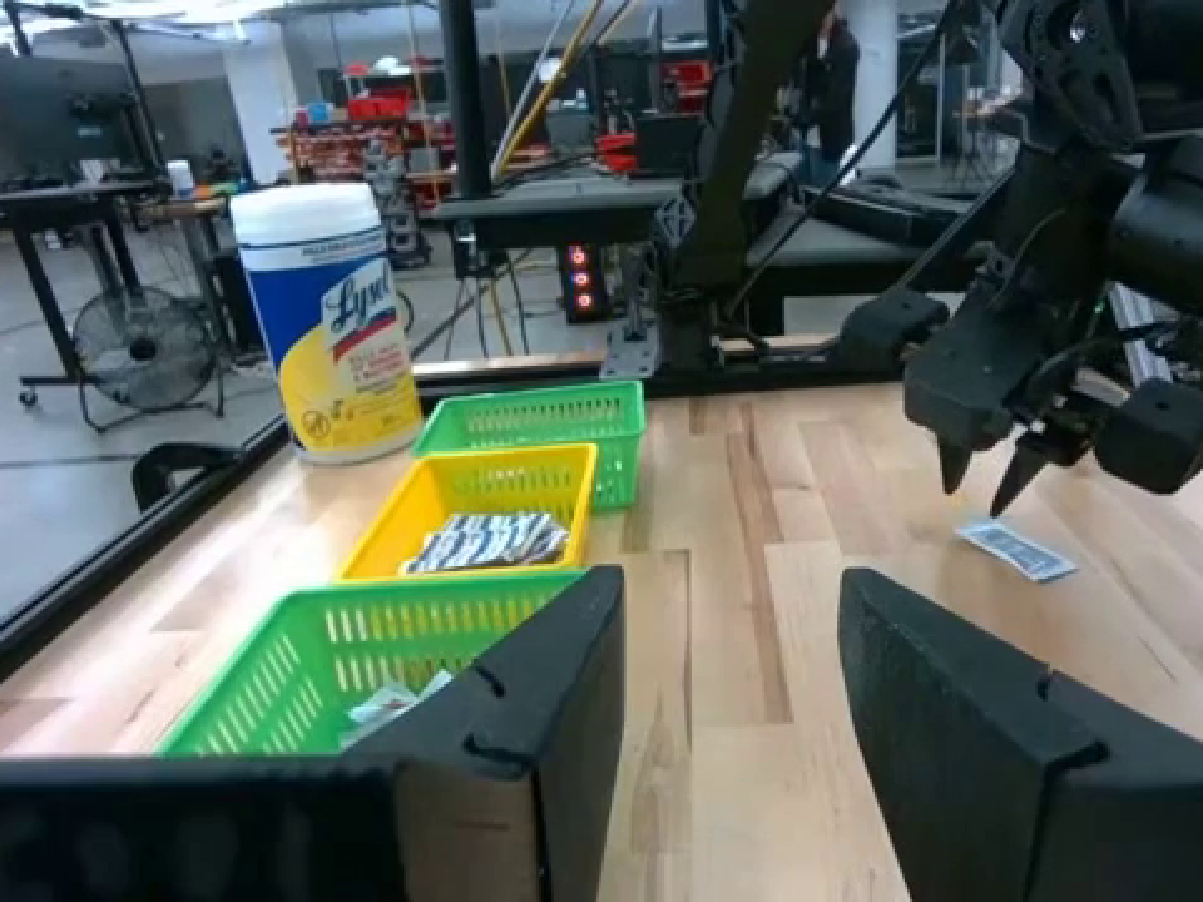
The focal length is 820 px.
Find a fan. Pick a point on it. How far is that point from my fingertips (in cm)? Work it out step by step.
Where the fingertips would meet: pixel (737, 601), depth: about 11.0 cm
Fan: pixel (144, 347), depth: about 344.0 cm
Ahead = object depth - fingertip depth = 344.0 - 11.0 = 333.0 cm
Right of the fingertips: about -222.1 cm
Down from the fingertips: about -50.0 cm
Distance = sqrt(ahead^2 + right^2 + down^2) = sqrt(333.0^2 + (-222.1)^2 + (-50.0)^2) = 403.4 cm
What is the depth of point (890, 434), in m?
0.675
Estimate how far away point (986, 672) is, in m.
0.074
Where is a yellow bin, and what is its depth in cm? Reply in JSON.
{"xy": [522, 479], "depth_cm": 56.7}
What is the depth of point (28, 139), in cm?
325.5
